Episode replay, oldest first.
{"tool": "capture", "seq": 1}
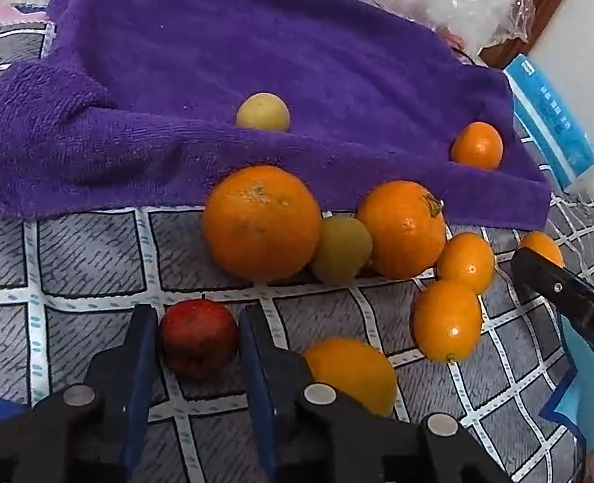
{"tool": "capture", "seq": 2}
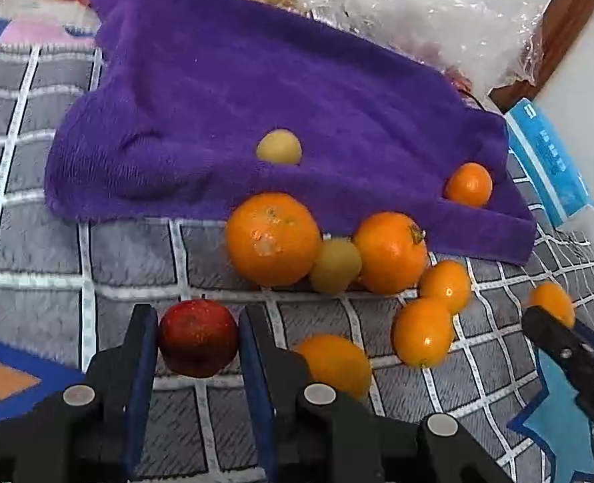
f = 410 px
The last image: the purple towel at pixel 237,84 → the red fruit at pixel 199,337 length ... 20.4 cm
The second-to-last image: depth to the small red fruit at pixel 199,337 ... 11.0 cm
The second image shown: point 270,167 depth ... 17.8 cm
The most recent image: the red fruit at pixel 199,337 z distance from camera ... 10.9 cm
